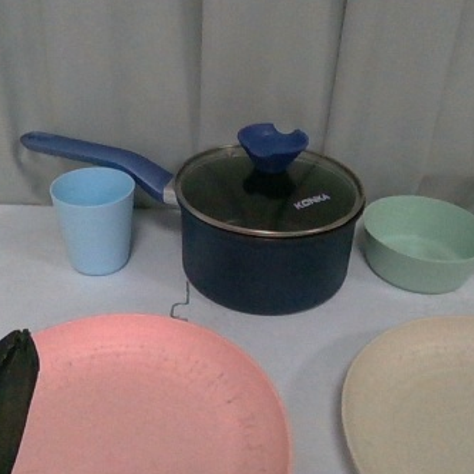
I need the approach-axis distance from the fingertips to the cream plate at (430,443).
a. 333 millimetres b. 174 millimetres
b.
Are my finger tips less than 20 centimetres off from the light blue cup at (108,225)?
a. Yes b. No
b.
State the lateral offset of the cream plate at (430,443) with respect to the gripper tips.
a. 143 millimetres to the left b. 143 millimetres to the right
b.
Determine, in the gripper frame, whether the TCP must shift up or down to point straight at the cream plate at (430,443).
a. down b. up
a.
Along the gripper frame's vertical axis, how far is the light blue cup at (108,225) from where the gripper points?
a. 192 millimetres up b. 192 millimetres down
b.
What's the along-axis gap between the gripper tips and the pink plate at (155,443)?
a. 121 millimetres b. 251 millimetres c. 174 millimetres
c.
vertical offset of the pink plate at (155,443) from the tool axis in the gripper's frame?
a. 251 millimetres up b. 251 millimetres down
b.
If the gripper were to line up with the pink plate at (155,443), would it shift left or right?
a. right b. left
b.
